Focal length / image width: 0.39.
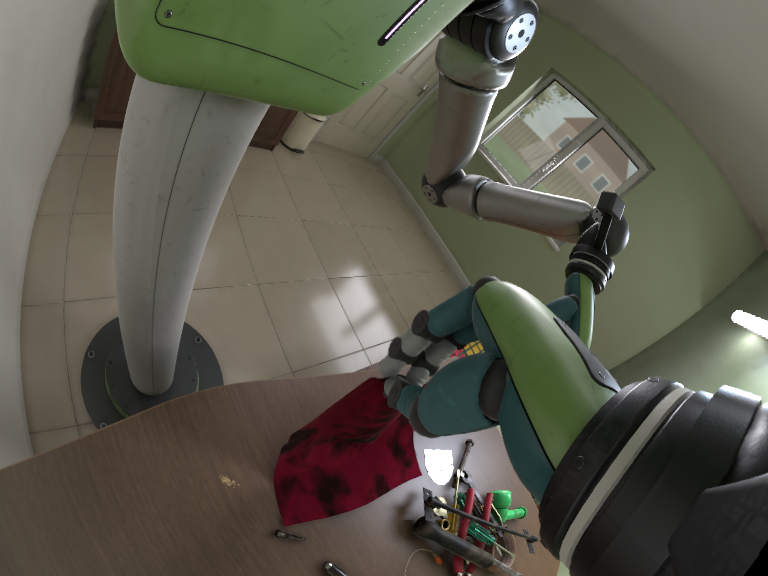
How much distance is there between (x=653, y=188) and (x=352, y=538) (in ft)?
9.220

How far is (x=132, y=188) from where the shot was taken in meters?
0.208

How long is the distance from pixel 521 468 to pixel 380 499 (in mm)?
369

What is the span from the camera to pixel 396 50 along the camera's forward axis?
0.187 m

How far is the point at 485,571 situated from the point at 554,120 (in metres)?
4.897

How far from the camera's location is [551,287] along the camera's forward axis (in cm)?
227.2

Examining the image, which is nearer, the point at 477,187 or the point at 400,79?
the point at 477,187

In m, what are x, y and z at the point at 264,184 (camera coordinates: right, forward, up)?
(-0.783, 1.754, 0.678)

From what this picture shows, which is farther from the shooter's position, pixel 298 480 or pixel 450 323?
pixel 298 480

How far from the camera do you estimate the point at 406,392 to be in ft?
0.481

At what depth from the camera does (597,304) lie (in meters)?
2.017

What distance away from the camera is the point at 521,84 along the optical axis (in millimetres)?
2170

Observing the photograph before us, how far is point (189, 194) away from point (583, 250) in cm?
44.8

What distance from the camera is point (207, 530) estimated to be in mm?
191

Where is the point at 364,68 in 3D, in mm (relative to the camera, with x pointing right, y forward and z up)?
(-15, 188, 172)

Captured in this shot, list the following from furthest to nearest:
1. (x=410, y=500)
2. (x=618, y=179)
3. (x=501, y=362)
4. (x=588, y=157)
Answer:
(x=588, y=157), (x=618, y=179), (x=410, y=500), (x=501, y=362)

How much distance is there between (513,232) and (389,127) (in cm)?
171.1

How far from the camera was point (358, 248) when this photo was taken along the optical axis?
2.042 metres

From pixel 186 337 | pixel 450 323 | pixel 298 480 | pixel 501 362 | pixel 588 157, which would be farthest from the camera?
pixel 588 157

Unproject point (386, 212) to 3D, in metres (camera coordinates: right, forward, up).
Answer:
(0.023, 2.666, 0.694)

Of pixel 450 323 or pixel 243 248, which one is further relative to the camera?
pixel 243 248

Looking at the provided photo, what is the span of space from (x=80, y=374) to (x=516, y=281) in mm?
2918

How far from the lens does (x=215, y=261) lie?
1223 millimetres
